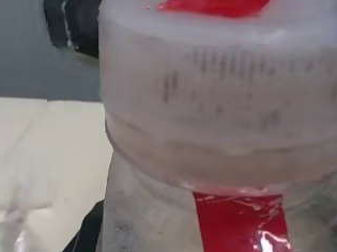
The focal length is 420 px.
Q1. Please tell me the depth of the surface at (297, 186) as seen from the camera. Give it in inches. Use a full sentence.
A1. Along the camera's viewing axis, the surface at (297, 186) is 2.3 in out.

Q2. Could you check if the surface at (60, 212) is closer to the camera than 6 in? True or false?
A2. False

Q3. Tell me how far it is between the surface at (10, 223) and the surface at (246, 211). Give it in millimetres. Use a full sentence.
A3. Measured point to point, the surface at (10, 223) and the surface at (246, 211) are 320 mm apart.

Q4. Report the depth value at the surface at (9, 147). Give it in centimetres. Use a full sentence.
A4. In camera coordinates, the surface at (9, 147) has a depth of 45.3 cm.

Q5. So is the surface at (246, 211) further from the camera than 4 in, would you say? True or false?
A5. False

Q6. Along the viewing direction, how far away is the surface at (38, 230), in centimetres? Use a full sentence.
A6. The distance from the camera to the surface at (38, 230) is 33.7 cm.

